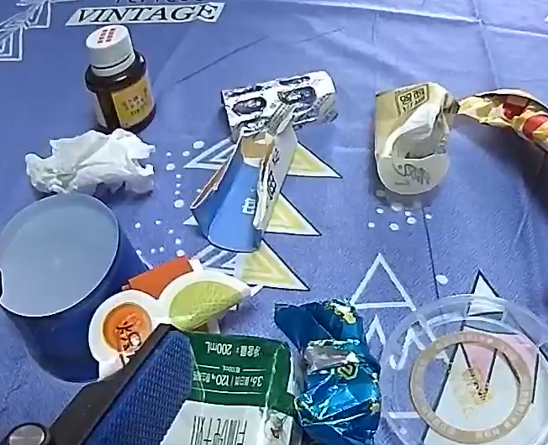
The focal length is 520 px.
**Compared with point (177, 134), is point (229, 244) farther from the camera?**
no

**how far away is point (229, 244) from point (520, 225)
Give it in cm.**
approximately 16.5 centimetres

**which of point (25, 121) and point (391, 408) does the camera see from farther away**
point (25, 121)

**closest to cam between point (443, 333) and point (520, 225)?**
point (443, 333)

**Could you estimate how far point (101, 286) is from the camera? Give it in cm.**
approximately 21.5 centimetres

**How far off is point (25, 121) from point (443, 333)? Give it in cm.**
approximately 34.0 centimetres

